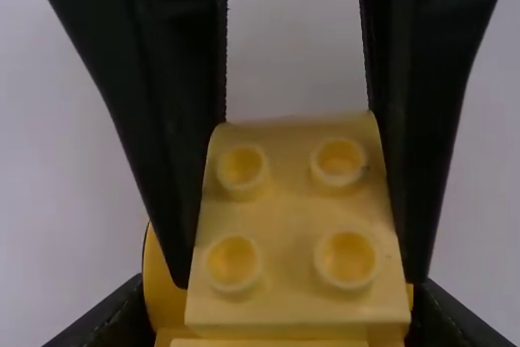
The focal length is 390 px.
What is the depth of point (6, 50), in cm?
18.9
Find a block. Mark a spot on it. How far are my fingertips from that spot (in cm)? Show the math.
Where the fingertips would meet: pixel (275, 296), depth ≈ 9.5 cm
Block: pixel (297, 255), depth ≈ 6.0 cm
Ahead = object depth - fingertip depth = 6.0 - 9.5 = -3.5 cm
Right of the fingertips ≈ 0.3 cm
Down from the fingertips ≈ -1.9 cm
Distance = √(ahead² + right² + down²) = √((-3.5)² + 0.3² + (-1.9)²) = 4.0 cm
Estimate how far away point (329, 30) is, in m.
0.18
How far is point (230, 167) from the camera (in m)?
0.07
